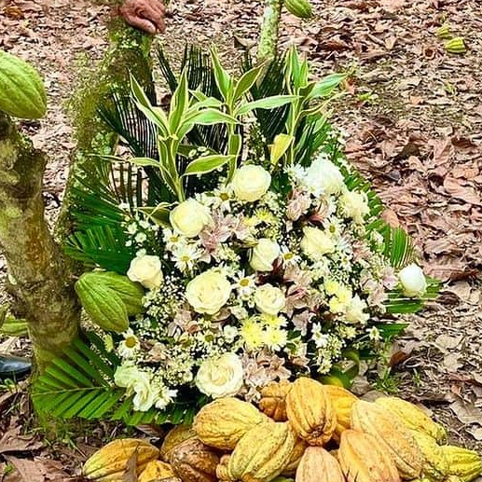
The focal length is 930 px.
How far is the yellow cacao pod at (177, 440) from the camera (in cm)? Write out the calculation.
Edges: (191, 424), (159, 456)
Real size ≈ 10.7 cm
Apparent size = √((191 - 159)² + (456 - 424)²) = 45 px
Distance = focal length · real size / apparent size = 930 · 10.7 / 45 = 221.1 cm
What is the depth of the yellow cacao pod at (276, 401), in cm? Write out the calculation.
Edges: (274, 382), (274, 421)
Real size ≈ 9.2 cm
Apparent size = 421 - 382 = 39 px
Distance = focal length · real size / apparent size = 930 · 9.2 / 39 = 219.4 cm
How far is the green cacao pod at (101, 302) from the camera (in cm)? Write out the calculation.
Edges: (79, 277), (124, 331)
Real size ≈ 16.3 cm
Apparent size = √((124 - 79)² + (331 - 277)²) = 70 px
Distance = focal length · real size / apparent size = 930 · 16.3 / 70 = 216.6 cm
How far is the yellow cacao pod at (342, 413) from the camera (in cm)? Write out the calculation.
Edges: (328, 384), (337, 442)
Real size ≈ 14.1 cm
Apparent size = √((337 - 328)² + (442 - 384)²) = 59 px
Distance = focal length · real size / apparent size = 930 · 14.1 / 59 = 222.3 cm
